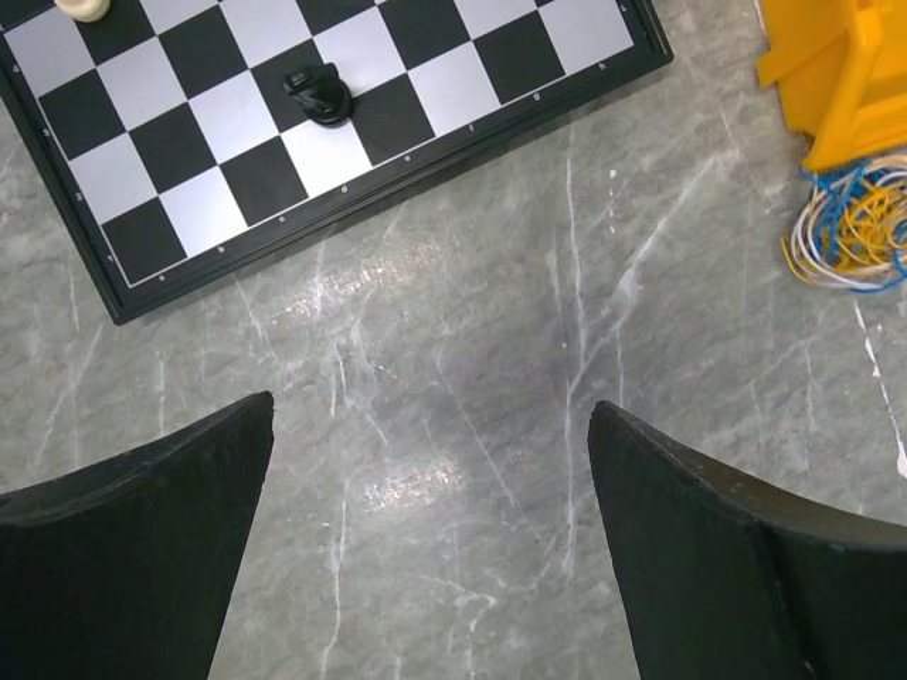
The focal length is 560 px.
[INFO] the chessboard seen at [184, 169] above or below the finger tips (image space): Above.
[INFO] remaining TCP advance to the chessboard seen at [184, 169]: 16.7 centimetres.
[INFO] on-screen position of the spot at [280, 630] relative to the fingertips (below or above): Below.
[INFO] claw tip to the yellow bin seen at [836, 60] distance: 24.0 centimetres.
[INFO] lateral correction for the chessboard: Left.
